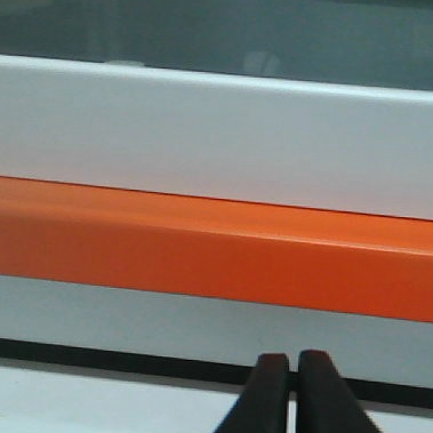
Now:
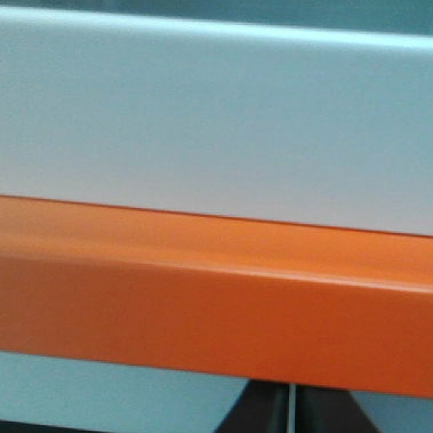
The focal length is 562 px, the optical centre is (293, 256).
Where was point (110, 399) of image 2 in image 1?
[181, 330]
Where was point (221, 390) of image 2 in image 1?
[261, 325]
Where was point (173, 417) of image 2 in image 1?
[226, 344]
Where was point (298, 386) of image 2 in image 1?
on the gripper
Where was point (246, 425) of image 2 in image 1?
on the gripper
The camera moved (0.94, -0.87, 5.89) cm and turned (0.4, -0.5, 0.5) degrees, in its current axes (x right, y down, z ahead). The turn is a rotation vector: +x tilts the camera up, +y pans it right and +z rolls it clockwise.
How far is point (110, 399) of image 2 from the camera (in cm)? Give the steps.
In image 1: (181, 330)
Lens distortion: small
With the camera's turn undone = (181, 330) rotated by (-0.4, 0.5, -0.5) degrees = (187, 335)
Disparity in x = 187 - 110 = 77 px
Pixels from centre = 187 - 293 = -106 px
Depth = (focal length × move right - pixels from centre × move ahead) / disparity = (562 × 0.94 - (-106) × 5.89) / 77 = (528.28 - (-624.34)) / 77 = 1152.62 / 77 = 15.0 cm
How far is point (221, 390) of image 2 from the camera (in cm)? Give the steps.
In image 1: (261, 325)
Lens distortion: small
With the camera's turn undone = (261, 325) rotated by (-0.4, 0.5, -0.5) degrees = (267, 329)
Disparity in y = 329 - 390 = -61 px
Pixels from centre = 329 - 256 = 73 px
Depth = (focal length × move down - pixels from centre × move ahead) / disparity = (562 × (-0.87) - 73 × 5.89) / (-61) = (-488.94 - 429.97) / (-61) = -918.91 / (-61) = 15.1 cm
